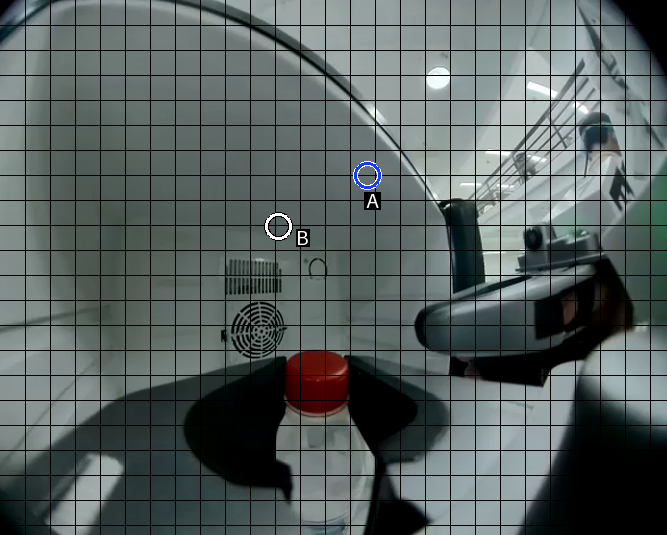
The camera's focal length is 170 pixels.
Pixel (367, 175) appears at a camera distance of 13.3 cm.
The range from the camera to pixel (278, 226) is 21.9 cm.
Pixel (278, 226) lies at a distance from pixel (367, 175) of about 13.2 cm.
